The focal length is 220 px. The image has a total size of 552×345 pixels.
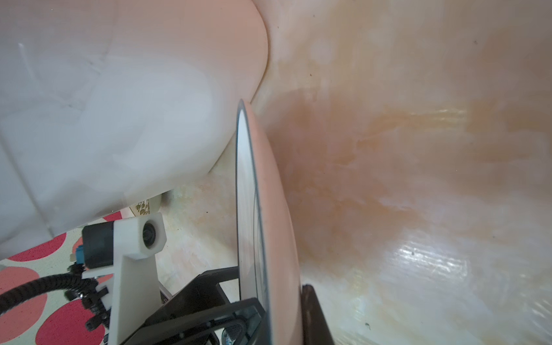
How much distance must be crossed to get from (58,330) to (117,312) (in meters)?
0.82

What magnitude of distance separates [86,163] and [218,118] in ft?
0.25

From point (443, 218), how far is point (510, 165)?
35 mm

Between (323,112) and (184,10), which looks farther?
(323,112)

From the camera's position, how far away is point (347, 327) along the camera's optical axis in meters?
0.17

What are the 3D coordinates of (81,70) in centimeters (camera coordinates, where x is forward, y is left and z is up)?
(8.9, 7.3, 3.6)

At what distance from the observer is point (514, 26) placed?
7.4 centimetres

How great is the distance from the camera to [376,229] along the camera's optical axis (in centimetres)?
13.1

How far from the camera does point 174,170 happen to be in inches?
7.17

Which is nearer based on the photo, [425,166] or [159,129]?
[425,166]

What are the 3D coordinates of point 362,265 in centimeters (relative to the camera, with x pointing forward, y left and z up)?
(14.3, -5.9, -5.9)

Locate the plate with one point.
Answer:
(267, 206)

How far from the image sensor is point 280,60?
5.94 inches

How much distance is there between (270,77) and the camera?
161mm

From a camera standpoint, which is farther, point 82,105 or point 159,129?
point 159,129

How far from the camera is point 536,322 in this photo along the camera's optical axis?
8.9 cm

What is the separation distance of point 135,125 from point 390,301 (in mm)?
178

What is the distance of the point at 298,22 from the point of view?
0.440 ft
